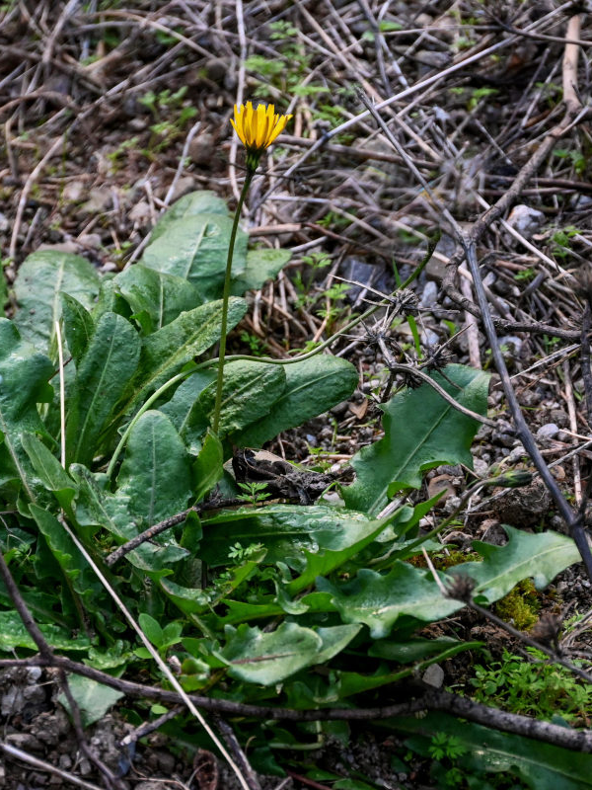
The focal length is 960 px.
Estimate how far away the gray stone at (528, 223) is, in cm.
345.7
